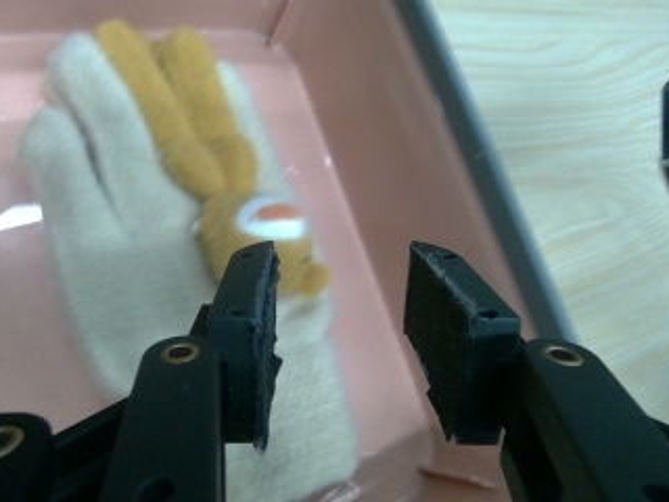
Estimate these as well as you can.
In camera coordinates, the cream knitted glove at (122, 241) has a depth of 15 centimeters.
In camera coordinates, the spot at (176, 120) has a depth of 18 centimeters.
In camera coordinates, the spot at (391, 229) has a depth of 21 centimeters.
